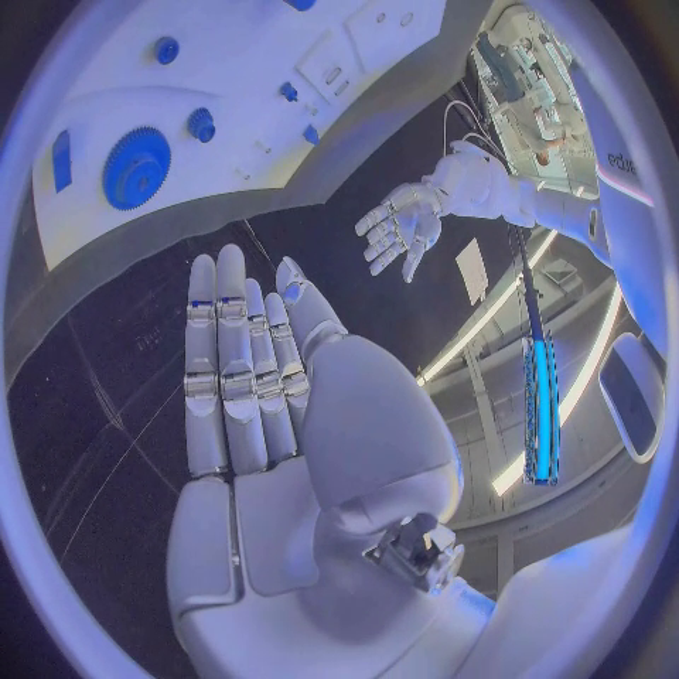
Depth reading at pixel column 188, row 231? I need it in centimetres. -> Roughly 21.6 cm.
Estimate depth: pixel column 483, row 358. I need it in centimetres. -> The depth is 268.6 cm.
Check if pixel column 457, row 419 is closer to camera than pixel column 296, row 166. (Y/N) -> N.
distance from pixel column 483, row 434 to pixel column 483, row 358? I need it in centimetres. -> roughly 109.8 cm
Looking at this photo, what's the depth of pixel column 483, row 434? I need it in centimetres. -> 210.5 cm, roughly.
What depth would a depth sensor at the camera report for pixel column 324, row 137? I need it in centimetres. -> Roughly 29.3 cm from the viewpoint.
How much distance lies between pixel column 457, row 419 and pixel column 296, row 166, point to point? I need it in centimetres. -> Roughly 325.9 cm in a straight line.
